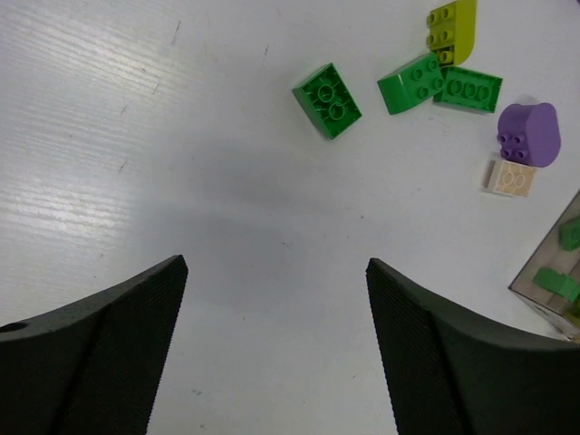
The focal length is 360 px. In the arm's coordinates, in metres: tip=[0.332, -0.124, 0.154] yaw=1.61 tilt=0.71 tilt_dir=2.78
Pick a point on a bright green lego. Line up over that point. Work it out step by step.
Bright green lego: at (323, 95)
Where the gripper would land: (225, 199)
Offset right in the picture ≈ 0.076 m
Offset up in the picture ≈ 0.081 m
Picture right, in the arm's axes = (cos(yaw), sin(yaw)) = (cos(1.61), sin(1.61)) = (-0.039, 0.999)
Picture up, in the arm's axes = (-sin(yaw), cos(yaw)) = (-0.999, -0.039)
Move = offset right · picture right + offset up · picture up = 0.076 · (-0.039, 0.999) + 0.081 · (-0.999, -0.039) = (-0.084, 0.073) m
New position = tip + move = (0.332, -0.124) + (-0.084, 0.073) = (0.248, -0.051) m
Distance to move = √((-0.084)² + 0.073²) = 0.111 m
Lined up before the move (within 0.02 m)? 0.111 ≥ 0.02, so no
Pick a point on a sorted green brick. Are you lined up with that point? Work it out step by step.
Sorted green brick: at (469, 90)
Where the gripper would land: (225, 199)
Offset right in the picture ≈ 0.223 m
Offset up in the picture ≈ 0.092 m
Picture right, in the arm's axes = (cos(yaw), sin(yaw)) = (cos(1.61), sin(1.61)) = (-0.039, 0.999)
Picture up, in the arm's axes = (-sin(yaw), cos(yaw)) = (-0.999, -0.039)
Move = offset right · picture right + offset up · picture up = 0.223 · (-0.039, 0.999) + 0.092 · (-0.999, -0.039) = (-0.101, 0.219) m
New position = tip + move = (0.332, -0.124) + (-0.101, 0.219) = (0.231, 0.095) m
Distance to move = √((-0.101)² + 0.219²) = 0.241 m
Lined up (within 0.02 m)? 0.241 ≥ 0.02, so no
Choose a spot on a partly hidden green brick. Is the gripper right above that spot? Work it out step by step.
Partly hidden green brick: at (571, 228)
Where the gripper would land: (225, 199)
Offset right in the picture ≈ 0.391 m
Offset up in the picture ≈ -0.051 m
Picture right, in the arm's axes = (cos(yaw), sin(yaw)) = (cos(1.61), sin(1.61)) = (-0.039, 0.999)
Picture up, in the arm's axes = (-sin(yaw), cos(yaw)) = (-0.999, -0.039)
Move = offset right · picture right + offset up · picture up = 0.391 · (-0.039, 0.999) + (-0.051) · (-0.999, -0.039) = (0.036, 0.393) m
New position = tip + move = (0.332, -0.124) + (0.036, 0.393) = (0.368, 0.269) m
Distance to move = √(0.036² + 0.393²) = 0.395 m
Lined up (within 0.02 m)? 0.395 ≥ 0.02, so no
